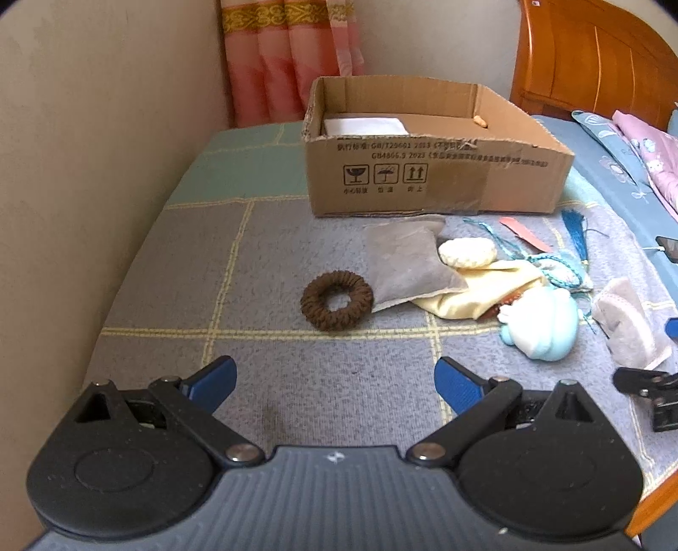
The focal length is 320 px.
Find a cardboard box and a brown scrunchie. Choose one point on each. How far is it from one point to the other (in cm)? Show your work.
Cardboard box: pixel (453, 165), depth ≈ 23.3 cm
Brown scrunchie: pixel (344, 318), depth ≈ 19.3 cm
Offset in the image plane ≈ 14.9 cm
Depth offset = 23.3 - 19.3 = 4.0 cm
Straight-line distance = √(offset in the image plane² + depth offset²) = √(14.9² + 4.0²) = 15.4 cm
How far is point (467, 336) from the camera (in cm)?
19.3
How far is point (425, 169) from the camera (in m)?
0.237
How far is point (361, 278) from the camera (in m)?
0.212
